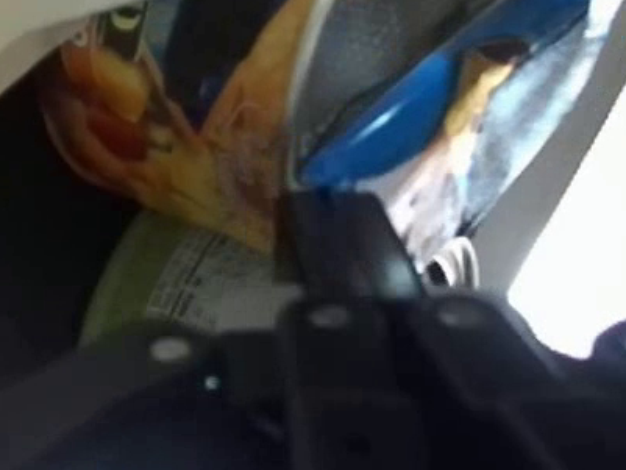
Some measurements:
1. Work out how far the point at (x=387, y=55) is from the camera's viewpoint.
0.213 meters, roughly.
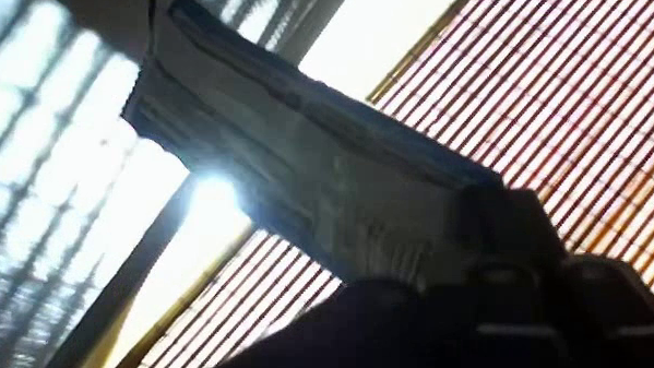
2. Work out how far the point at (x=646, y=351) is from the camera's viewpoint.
0.100 meters, roughly.
